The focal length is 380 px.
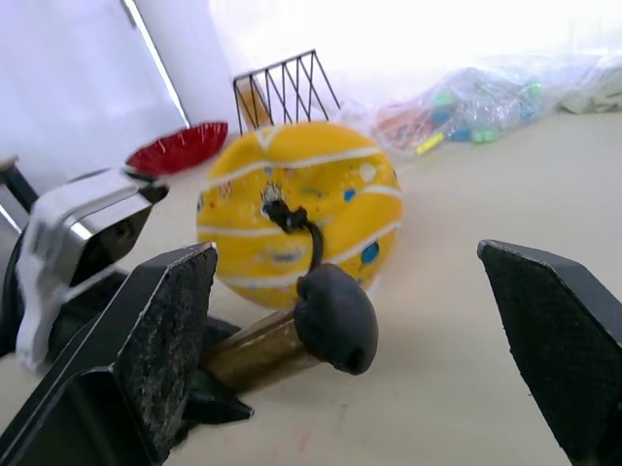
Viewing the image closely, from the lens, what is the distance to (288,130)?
31.8 centimetres

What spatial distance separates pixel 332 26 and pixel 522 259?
0.817 meters

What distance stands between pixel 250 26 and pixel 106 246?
0.827 m

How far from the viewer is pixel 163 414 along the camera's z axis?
2.69 inches

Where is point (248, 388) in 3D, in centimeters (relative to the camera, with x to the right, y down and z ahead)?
(-3.1, 7.7, 18.4)

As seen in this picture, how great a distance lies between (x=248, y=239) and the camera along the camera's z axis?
333mm

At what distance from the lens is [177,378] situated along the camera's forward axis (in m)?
0.075

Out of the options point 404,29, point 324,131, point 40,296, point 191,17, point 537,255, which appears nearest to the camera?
point 537,255

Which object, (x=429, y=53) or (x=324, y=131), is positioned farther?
(x=429, y=53)

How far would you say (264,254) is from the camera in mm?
319

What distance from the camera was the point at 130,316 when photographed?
6.4cm

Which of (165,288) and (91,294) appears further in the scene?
(91,294)

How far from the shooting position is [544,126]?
491 mm

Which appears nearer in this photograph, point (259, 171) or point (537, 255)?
point (537, 255)

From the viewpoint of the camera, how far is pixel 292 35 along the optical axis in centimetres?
82.8

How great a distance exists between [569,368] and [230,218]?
0.301 meters

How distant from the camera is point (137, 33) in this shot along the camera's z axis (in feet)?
3.252

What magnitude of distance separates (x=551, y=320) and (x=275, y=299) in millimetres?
245

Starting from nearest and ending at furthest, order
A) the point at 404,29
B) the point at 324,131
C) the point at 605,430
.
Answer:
1. the point at 605,430
2. the point at 324,131
3. the point at 404,29

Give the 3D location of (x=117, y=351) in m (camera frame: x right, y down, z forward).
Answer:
(-0.030, 0.019, 0.058)

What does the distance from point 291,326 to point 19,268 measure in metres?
0.131

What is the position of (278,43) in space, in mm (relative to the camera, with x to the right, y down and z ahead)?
(-76, -419, 850)
